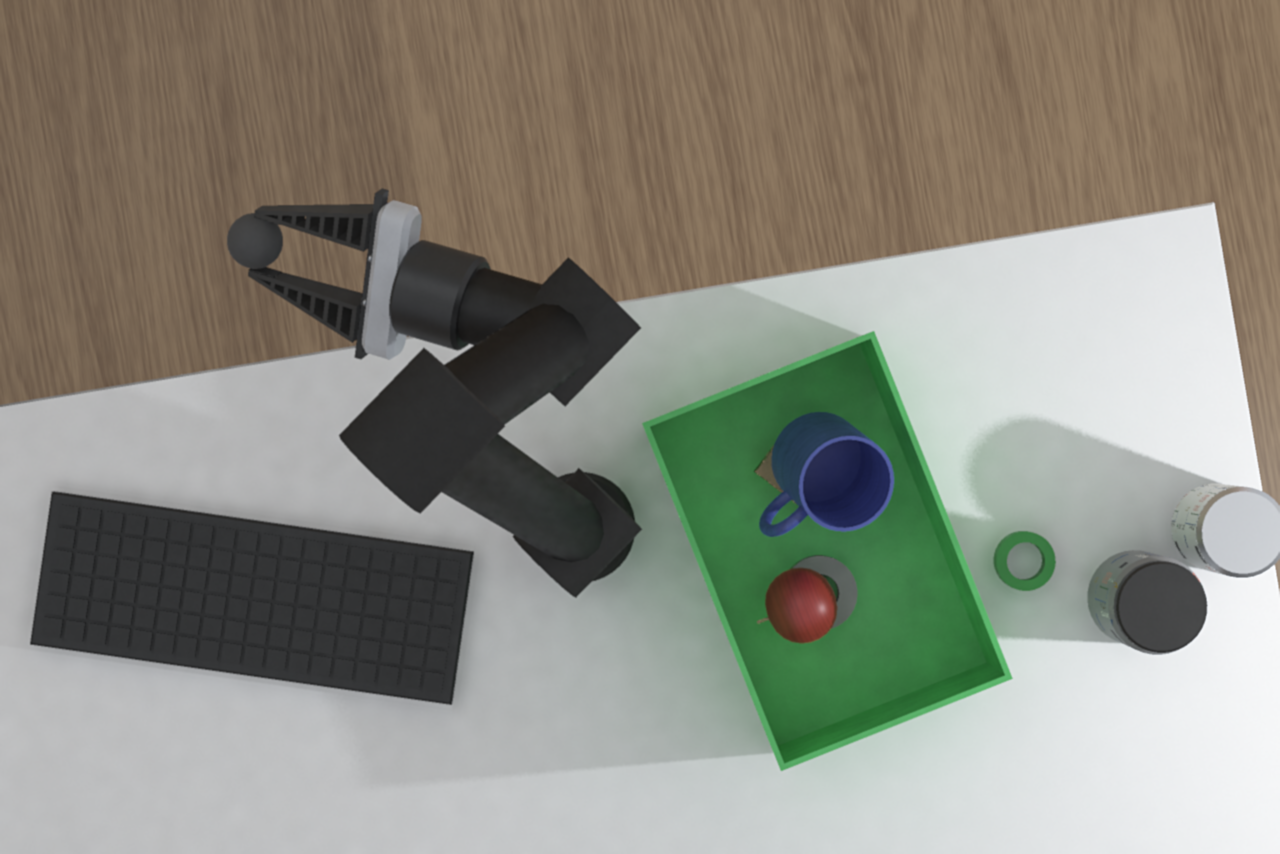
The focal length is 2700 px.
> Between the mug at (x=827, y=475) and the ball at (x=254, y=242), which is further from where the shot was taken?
the mug
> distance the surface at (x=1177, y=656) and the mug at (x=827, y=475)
about 1.1ft
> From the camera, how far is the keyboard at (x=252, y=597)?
about 7.4ft
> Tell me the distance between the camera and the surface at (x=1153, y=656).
about 7.5ft
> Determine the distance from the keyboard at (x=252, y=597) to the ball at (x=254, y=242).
about 1.5ft
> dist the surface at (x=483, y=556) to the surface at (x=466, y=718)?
about 0.5ft
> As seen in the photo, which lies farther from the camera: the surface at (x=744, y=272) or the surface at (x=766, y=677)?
the surface at (x=744, y=272)
